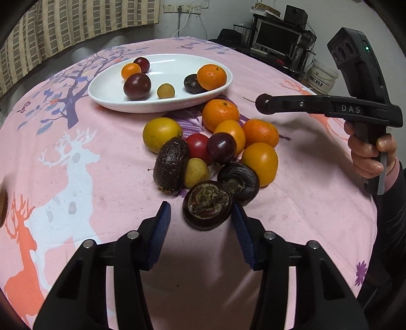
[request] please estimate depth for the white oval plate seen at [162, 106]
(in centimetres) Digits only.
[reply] 16.7
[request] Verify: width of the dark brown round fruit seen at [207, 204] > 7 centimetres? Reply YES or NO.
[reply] NO
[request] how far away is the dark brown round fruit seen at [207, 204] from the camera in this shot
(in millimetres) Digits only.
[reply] 107
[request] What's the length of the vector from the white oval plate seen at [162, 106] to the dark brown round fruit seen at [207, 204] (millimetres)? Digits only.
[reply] 123
